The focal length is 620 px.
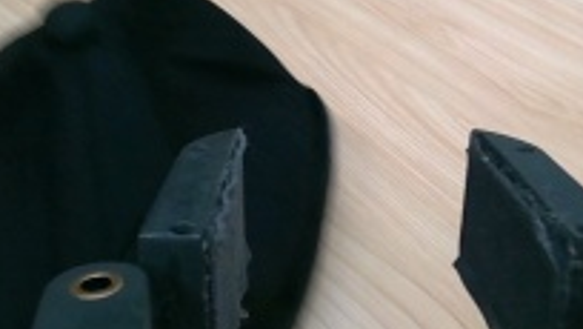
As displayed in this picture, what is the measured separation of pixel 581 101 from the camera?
339 mm

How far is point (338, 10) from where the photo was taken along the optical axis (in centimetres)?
38.9

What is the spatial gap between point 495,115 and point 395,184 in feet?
0.253

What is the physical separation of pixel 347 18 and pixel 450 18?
6.6 centimetres

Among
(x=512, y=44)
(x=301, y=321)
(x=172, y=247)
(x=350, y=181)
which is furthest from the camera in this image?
(x=512, y=44)

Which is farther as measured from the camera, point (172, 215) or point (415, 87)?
point (415, 87)

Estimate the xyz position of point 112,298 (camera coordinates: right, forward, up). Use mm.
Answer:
(-19, 66, -14)

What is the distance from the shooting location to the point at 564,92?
343 mm

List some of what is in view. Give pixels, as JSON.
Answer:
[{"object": "cap", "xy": [24, 213]}]

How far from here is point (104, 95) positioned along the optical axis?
0.184 meters

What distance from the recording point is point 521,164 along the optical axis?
0.087 meters

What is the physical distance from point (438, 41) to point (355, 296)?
0.185m

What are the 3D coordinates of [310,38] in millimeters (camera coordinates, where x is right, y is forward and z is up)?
(11, 368, 75)

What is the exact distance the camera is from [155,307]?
69mm

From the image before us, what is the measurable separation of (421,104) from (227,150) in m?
0.252

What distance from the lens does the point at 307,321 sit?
245 mm

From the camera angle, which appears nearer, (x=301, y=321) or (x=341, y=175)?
(x=301, y=321)

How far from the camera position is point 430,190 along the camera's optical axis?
29.2cm
